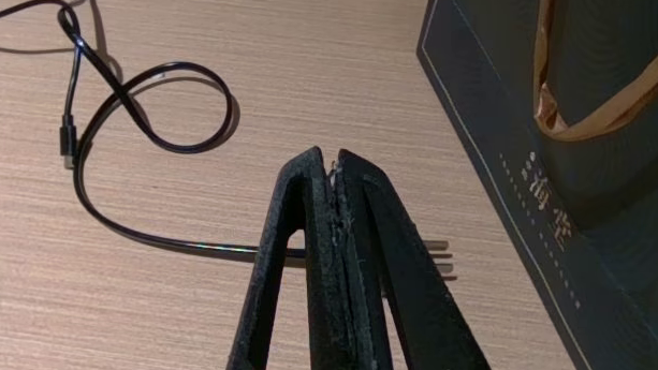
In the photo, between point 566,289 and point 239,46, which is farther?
point 239,46

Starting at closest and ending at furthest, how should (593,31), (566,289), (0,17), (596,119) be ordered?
(596,119) < (593,31) < (566,289) < (0,17)

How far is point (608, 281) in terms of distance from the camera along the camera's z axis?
29.8cm

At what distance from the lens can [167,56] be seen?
0.442m

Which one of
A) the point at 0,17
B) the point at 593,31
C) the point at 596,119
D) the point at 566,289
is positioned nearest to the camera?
the point at 596,119

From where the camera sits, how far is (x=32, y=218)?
0.343 metres

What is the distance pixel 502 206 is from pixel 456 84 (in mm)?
80

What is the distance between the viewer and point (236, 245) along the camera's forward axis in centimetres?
34.4

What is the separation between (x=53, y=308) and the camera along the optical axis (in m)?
0.309

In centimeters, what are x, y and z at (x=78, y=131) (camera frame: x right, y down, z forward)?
(-14.5, -3.1, 38.8)

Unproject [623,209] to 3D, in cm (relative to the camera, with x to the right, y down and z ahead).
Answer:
(11.5, 1.0, 28.2)

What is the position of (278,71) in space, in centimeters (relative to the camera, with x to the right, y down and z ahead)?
(-3.4, -7.2, 44.2)

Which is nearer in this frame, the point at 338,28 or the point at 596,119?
the point at 596,119

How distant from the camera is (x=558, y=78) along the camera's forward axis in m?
0.303

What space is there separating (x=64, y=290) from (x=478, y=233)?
21.1 centimetres

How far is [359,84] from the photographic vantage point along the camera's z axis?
0.441 meters

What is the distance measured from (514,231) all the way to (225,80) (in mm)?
194

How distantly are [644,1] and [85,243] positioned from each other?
0.263 m

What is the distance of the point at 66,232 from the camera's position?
0.340 m

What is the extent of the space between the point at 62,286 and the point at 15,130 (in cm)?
11.6

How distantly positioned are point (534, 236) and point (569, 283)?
0.033m

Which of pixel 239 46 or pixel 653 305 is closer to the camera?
pixel 653 305

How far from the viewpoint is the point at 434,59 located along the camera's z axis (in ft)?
1.423
